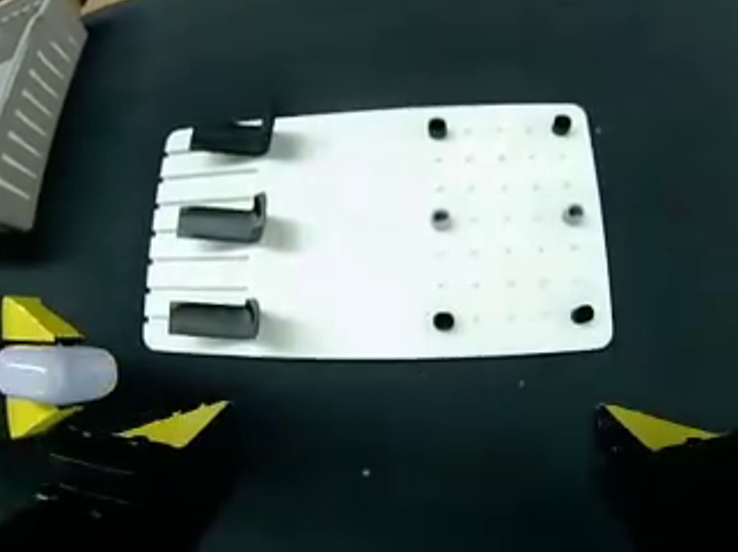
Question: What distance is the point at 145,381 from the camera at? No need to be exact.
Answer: That's 31 cm.

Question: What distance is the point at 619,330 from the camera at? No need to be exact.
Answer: That's 26 cm.

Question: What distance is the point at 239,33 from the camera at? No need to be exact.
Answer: That's 35 cm.

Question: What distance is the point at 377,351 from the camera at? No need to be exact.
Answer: That's 28 cm.

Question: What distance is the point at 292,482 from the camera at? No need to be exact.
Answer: That's 28 cm.

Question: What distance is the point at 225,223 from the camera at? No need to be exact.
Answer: That's 28 cm.

